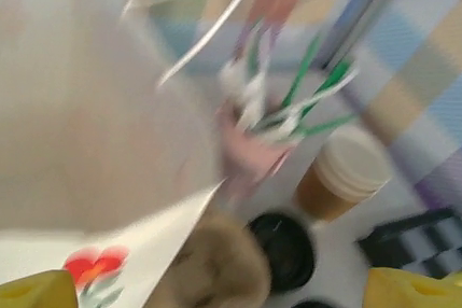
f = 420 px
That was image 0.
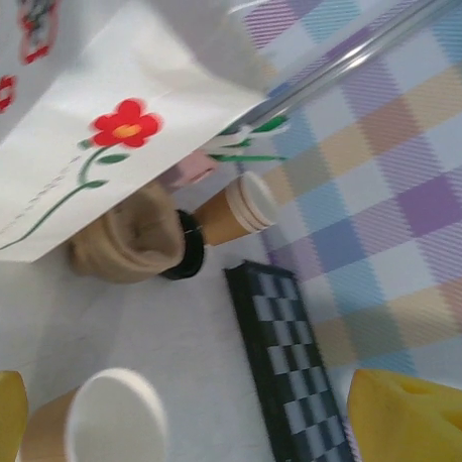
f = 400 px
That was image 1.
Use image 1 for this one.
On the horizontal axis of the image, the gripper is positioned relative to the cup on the right.
